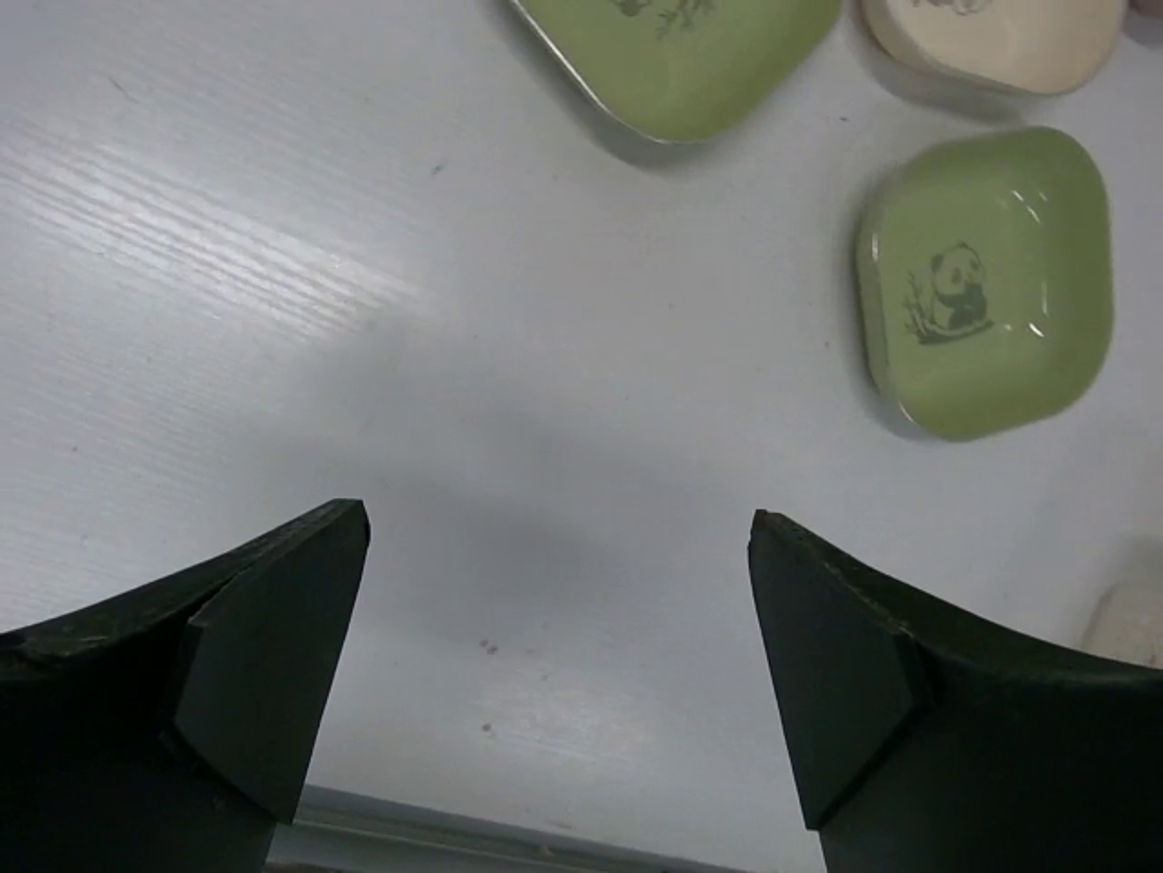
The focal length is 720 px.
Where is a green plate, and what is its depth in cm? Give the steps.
Pixel: (984, 255)
Edges: (971, 140), (1006, 427)
Size in pixels = sqrt((1006 - 971)^2 + (427 - 140)^2) = 289 px
Real size: about 14.6 cm
Depth = focal length * real size / size in pixels = 720 * 14.6 / 289 = 36.4 cm
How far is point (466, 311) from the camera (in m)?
0.307
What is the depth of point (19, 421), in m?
0.265
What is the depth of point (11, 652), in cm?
7.0
